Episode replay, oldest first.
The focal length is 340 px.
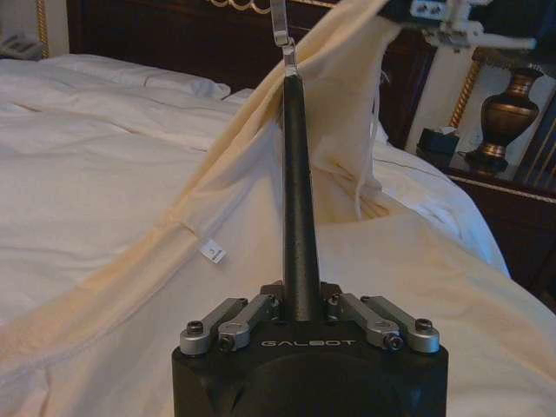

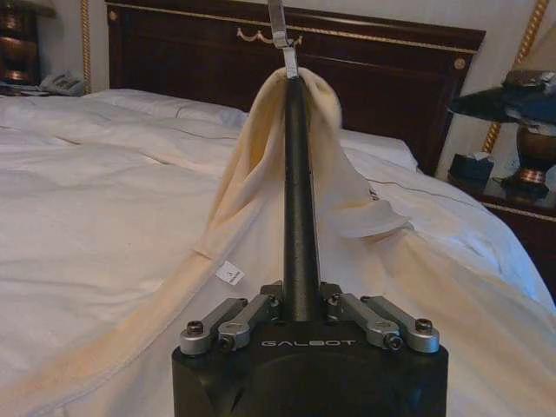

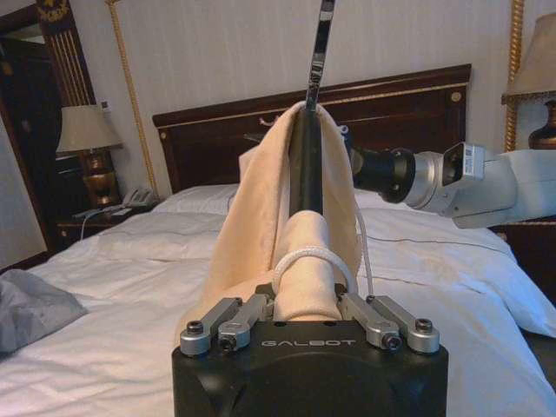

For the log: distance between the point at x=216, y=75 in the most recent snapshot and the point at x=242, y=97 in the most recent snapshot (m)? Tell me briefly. approx 0.22 m
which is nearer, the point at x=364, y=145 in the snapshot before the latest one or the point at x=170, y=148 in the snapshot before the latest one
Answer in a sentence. The point at x=170, y=148 in the snapshot before the latest one is closer to the camera.
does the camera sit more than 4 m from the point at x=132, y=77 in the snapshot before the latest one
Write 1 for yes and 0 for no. 0
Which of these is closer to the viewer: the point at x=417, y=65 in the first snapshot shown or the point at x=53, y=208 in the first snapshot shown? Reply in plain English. The point at x=53, y=208 in the first snapshot shown, by the look of it.
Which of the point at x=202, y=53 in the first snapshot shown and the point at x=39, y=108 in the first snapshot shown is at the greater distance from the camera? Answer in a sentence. It's the point at x=202, y=53 in the first snapshot shown.
